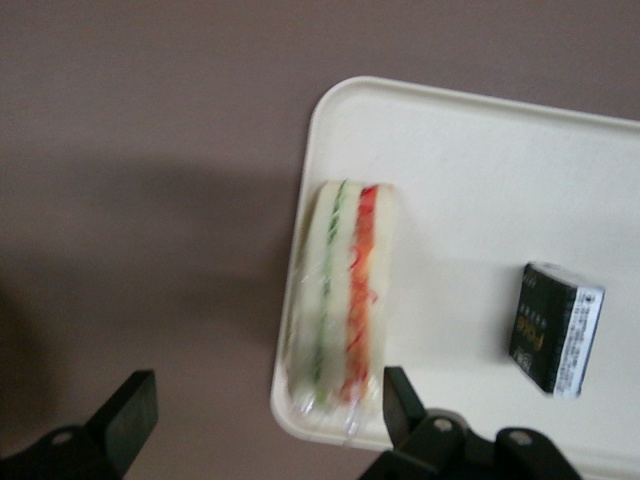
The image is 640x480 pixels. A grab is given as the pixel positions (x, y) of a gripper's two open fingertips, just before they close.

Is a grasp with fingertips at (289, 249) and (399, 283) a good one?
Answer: Yes

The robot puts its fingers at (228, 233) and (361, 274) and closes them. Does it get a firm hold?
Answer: No

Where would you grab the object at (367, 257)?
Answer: [[278, 278], [402, 299]]

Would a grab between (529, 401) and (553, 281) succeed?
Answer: No

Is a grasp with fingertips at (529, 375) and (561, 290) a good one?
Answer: No

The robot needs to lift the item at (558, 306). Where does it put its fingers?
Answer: [[529, 383], [559, 260]]

